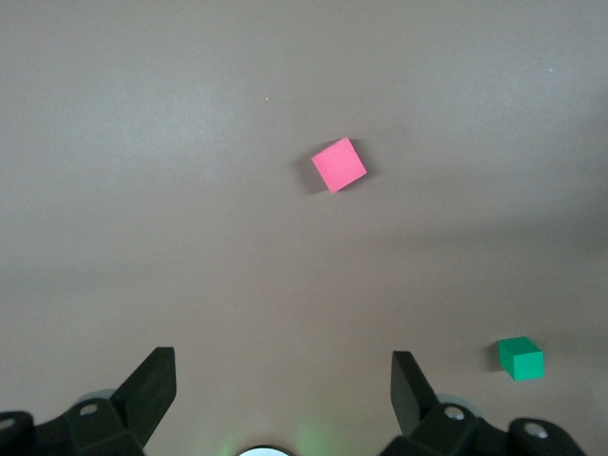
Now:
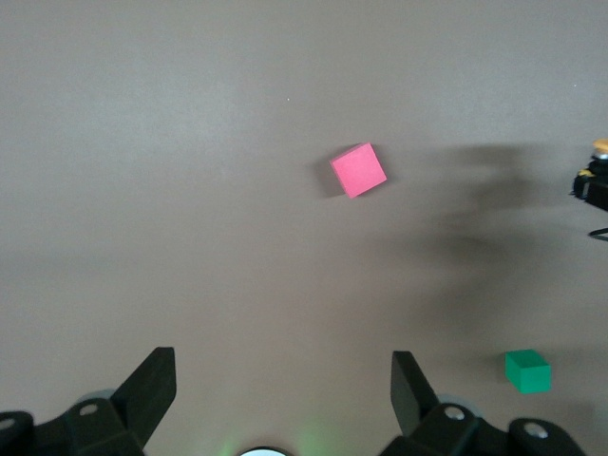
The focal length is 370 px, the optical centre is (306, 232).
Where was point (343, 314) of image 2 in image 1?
[333, 310]
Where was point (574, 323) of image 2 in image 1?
[565, 308]
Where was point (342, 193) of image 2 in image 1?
[324, 189]
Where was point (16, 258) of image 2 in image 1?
[10, 269]
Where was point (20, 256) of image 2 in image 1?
[13, 267]
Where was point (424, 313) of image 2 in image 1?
[414, 305]
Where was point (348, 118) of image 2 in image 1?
[326, 114]
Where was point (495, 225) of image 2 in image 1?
[479, 214]
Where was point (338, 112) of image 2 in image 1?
[316, 109]
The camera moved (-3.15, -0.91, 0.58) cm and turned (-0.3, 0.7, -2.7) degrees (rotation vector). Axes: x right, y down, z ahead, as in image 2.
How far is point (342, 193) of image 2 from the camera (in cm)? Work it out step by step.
Same point in image 1: (324, 189)
Lens distortion: small
Corrected for the turn = (324, 189) rotated by (0.3, -0.7, 2.7) degrees = (322, 188)
Shift in x = 322 - 342 = -20 px
Pixels from centre = 322 - 306 = 16 px
Depth = (focal length · move right - pixels from centre · move ahead) / shift = (370 · (-3.15) - 16 · 0.58) / (-20) = (-1165.5 - 9.28) / (-20) = -1174.78 / (-20) = 58.7 cm
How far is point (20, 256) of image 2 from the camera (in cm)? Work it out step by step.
Same point in image 1: (13, 267)
Lens distortion: small
Corrected for the turn = (13, 267) rotated by (0.3, -0.7, 2.7) degrees = (4, 251)
Shift in x = 4 - 20 = -16 px
Pixels from centre = 4 - 306 = -302 px
Depth = (focal length · move right - pixels from centre · move ahead) / shift = (370 · (-3.15) - (-302) · 0.58) / (-16) = (-1165.5 - (-175.16)) / (-16) = -990.34 / (-16) = 61.9 cm
